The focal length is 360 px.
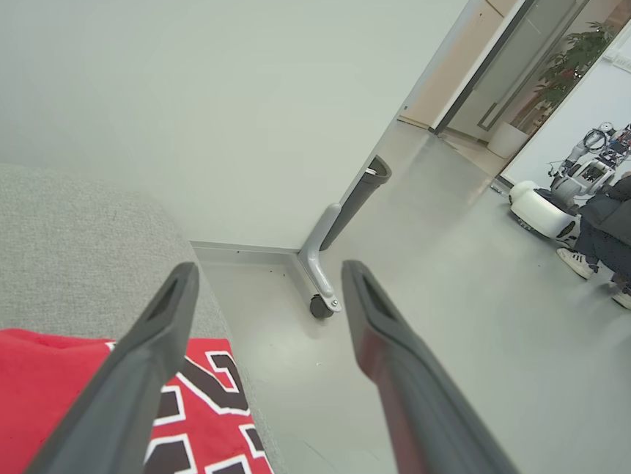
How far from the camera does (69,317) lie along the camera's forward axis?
0.716 ft

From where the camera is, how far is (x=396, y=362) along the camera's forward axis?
0.256ft

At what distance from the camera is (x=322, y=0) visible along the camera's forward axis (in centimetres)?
61.8

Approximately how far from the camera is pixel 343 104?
0.784 m

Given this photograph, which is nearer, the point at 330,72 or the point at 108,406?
the point at 108,406

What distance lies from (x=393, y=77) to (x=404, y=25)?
0.334 ft

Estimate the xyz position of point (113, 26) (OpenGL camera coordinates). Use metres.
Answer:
(-0.289, 0.307, -0.482)

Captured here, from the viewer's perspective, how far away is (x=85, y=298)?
0.236 m

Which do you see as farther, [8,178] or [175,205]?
[175,205]

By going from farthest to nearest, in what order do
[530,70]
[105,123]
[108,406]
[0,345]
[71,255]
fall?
[530,70] > [105,123] > [71,255] > [0,345] > [108,406]

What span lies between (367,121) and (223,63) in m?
0.371

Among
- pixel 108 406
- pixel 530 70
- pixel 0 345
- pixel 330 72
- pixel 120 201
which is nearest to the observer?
pixel 108 406

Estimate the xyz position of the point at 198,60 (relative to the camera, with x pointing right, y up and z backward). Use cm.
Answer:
(-19.1, 29.3, -57.8)

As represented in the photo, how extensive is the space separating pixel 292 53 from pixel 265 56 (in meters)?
0.051

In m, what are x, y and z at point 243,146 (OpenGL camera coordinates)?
(-0.145, 0.185, -0.731)

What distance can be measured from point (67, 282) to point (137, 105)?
43.5 centimetres

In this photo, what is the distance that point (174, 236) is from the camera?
36.9 cm

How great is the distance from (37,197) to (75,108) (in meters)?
0.316

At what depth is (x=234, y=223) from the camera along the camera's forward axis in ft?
2.829

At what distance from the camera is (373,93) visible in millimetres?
806

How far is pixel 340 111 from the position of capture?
31.27 inches

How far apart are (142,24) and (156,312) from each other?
57.5 cm

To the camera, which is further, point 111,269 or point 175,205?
point 175,205
